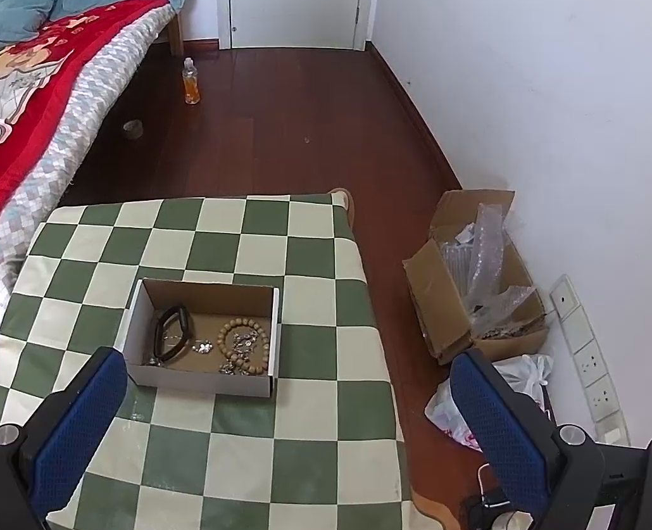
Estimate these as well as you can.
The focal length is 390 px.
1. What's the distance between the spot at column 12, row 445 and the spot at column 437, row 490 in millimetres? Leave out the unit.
951
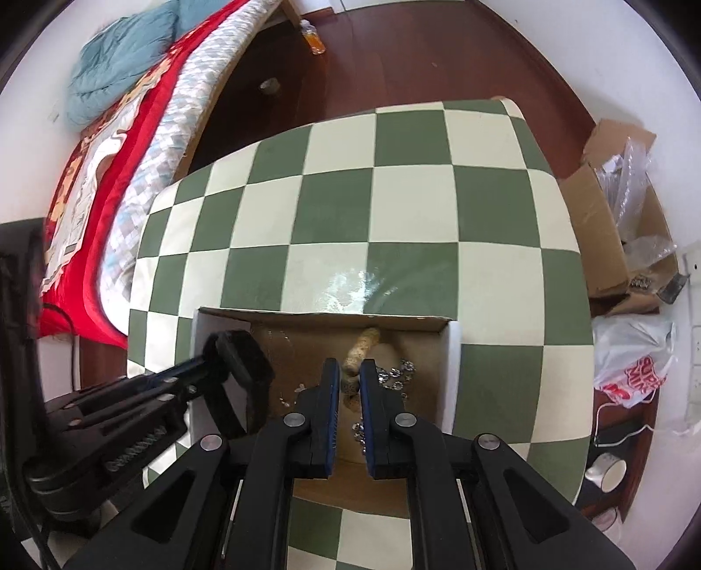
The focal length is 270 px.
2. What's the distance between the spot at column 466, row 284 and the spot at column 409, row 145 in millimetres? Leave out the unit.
149
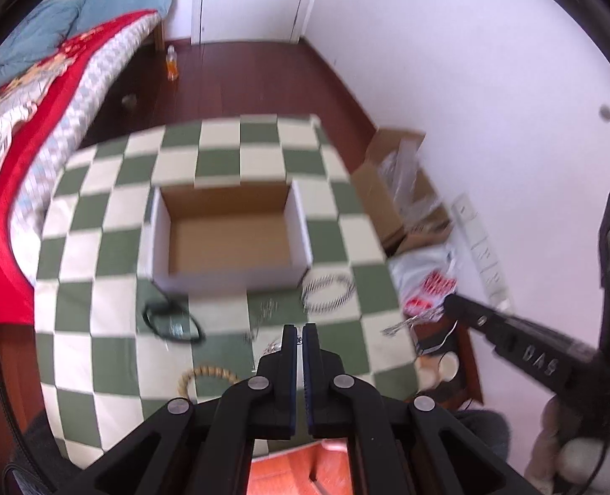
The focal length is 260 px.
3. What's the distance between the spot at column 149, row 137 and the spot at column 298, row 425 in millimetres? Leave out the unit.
549
